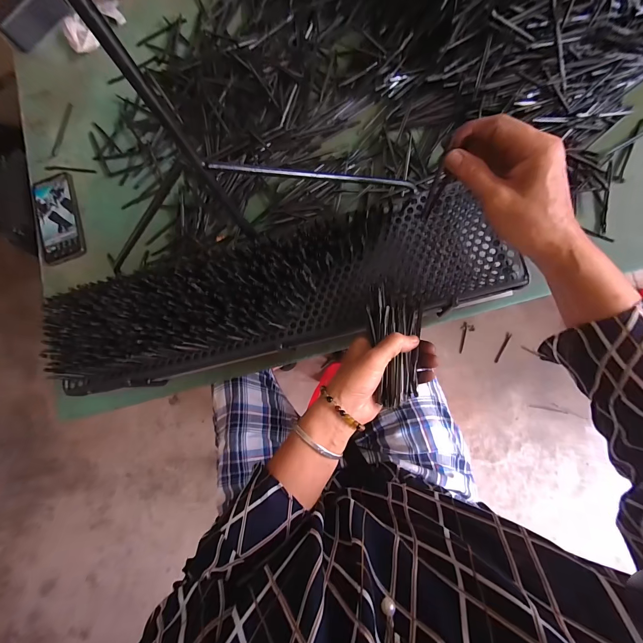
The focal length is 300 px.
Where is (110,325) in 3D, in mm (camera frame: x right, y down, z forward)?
(-258, 5, 367)

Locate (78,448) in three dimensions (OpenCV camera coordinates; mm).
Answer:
(-995, 522, 1231)

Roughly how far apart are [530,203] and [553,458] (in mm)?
1029

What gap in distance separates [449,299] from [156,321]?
0.35 meters

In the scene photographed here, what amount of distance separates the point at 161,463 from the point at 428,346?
1.18m

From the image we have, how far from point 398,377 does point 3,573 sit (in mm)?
1910

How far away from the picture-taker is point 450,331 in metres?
1.03

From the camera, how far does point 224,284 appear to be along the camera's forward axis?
1.171 ft

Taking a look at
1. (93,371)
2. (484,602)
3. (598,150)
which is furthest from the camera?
(598,150)

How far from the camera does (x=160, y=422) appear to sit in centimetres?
113.1

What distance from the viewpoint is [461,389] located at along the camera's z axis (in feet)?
3.30

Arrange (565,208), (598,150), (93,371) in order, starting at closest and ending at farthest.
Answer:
(565,208) → (93,371) → (598,150)

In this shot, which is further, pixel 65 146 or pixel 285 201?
pixel 65 146

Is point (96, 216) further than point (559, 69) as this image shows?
Yes

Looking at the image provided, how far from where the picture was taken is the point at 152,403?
1.15 m

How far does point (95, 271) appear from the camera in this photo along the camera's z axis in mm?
549

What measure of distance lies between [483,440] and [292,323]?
0.90m

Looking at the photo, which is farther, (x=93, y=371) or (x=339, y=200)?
(x=339, y=200)

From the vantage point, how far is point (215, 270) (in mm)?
361

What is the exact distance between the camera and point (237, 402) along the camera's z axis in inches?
20.37

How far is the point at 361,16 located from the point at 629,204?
19.97 inches

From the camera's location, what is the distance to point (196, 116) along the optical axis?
20.51 inches

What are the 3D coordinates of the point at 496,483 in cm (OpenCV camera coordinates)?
(55.9, 51.6, 96.0)
